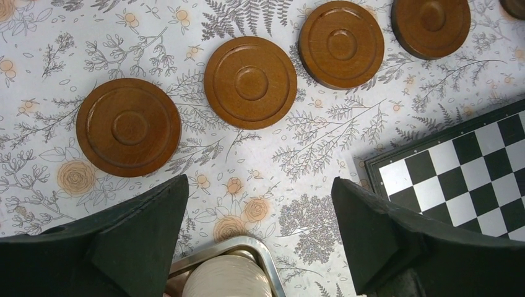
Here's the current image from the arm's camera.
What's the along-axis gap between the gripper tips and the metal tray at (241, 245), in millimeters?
about 32 millimeters
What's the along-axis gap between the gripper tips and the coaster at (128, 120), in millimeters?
about 134 millimeters
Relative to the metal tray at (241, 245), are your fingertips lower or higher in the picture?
higher
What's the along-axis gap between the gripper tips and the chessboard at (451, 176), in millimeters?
about 111 millimeters
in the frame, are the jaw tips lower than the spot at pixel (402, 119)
yes
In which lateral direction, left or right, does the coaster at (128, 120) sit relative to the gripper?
left
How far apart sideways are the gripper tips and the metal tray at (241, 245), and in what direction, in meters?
0.023 meters to the left
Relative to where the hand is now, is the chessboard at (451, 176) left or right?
right
